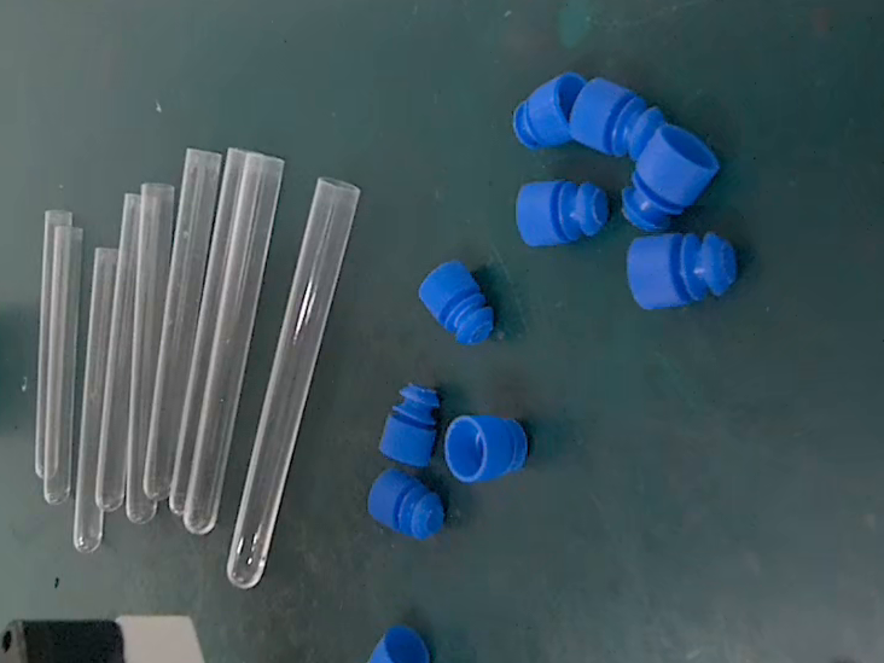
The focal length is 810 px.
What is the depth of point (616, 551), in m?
0.202
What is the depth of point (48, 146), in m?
0.564
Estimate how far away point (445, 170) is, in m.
0.260
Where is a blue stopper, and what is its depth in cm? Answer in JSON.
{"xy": [675, 265], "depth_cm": 18.2}
